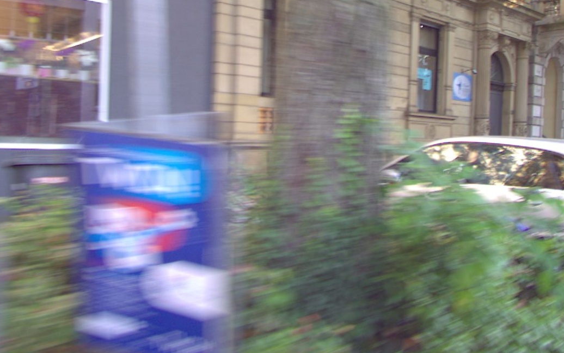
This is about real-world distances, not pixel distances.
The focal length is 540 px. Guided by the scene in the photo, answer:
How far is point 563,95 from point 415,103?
26.1 feet

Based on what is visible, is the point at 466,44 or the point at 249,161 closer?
the point at 249,161

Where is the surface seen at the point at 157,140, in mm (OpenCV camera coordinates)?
(-512, -141, 2209)

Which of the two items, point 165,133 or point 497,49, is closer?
point 165,133

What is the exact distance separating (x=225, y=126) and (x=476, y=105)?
13.8 m

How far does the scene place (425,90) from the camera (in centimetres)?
1440

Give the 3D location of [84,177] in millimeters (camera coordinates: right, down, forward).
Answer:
(-745, 2, 2032)

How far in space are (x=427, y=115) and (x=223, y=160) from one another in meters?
11.9

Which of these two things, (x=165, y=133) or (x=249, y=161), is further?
(x=165, y=133)

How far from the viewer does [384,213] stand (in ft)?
21.0

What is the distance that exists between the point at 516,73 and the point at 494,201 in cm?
1302

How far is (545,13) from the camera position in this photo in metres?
16.2

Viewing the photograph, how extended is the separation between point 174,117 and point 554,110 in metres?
18.8

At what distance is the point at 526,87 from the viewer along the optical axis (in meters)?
16.0

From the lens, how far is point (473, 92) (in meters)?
14.7

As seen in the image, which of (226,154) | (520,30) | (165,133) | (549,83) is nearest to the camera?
(226,154)

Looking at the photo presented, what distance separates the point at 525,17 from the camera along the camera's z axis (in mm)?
15385

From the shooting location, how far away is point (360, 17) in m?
2.76

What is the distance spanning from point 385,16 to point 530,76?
15.4 metres

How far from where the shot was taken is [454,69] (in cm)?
1395

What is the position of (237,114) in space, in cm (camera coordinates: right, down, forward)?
(-20, -26, 234)

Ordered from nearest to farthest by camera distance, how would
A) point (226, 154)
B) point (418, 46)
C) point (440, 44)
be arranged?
point (226, 154) → point (418, 46) → point (440, 44)

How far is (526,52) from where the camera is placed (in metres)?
15.9
